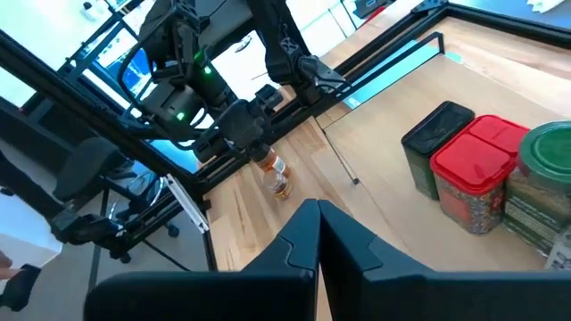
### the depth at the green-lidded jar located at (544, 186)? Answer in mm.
Looks like 171mm.

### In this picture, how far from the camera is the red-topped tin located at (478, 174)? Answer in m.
Around 0.207m.

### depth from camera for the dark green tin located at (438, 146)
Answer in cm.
23.7cm.

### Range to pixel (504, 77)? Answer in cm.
Around 50.4cm.

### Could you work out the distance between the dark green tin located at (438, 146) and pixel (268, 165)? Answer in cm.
Roughly 37.2cm in a straight line.

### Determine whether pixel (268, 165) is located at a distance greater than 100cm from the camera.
nope

